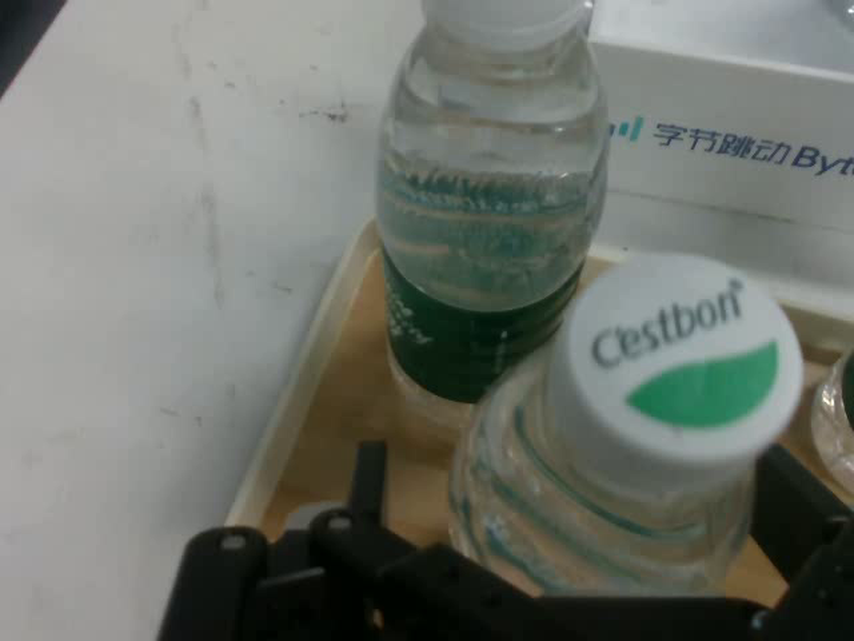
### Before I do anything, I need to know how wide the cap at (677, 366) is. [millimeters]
32mm

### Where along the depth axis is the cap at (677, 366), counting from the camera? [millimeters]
108mm

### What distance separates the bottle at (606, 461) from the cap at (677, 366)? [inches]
0.6in

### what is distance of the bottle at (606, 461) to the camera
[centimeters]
11.2cm

